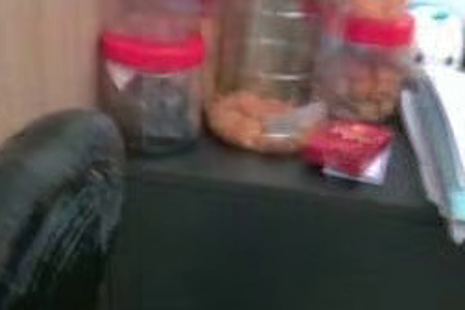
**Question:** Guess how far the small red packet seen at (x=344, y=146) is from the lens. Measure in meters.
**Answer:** It's 0.735 meters away.

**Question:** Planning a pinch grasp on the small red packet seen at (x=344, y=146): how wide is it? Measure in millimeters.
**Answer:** roughly 69 millimeters

